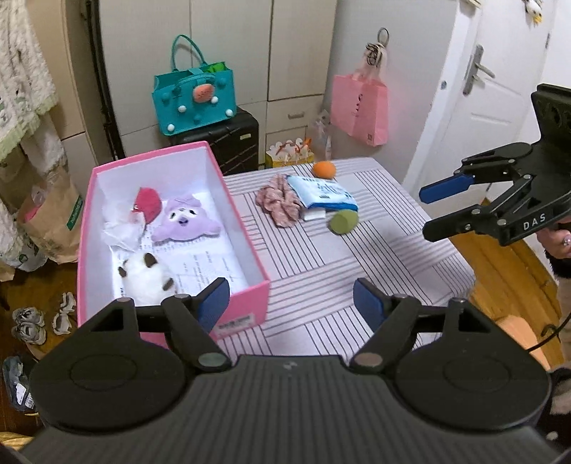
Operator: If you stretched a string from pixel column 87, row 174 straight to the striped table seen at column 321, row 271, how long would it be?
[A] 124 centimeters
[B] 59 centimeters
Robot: A
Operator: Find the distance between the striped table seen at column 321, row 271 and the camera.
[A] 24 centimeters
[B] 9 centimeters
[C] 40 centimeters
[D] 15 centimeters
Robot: C
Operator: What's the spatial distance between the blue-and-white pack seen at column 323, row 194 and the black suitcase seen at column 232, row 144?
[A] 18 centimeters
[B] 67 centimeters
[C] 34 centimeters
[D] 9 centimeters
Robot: B
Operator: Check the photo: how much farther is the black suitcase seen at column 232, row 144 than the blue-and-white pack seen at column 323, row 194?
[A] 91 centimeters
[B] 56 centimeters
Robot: B
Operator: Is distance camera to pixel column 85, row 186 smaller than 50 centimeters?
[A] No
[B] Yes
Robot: A
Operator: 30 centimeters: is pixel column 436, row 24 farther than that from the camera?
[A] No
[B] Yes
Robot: B
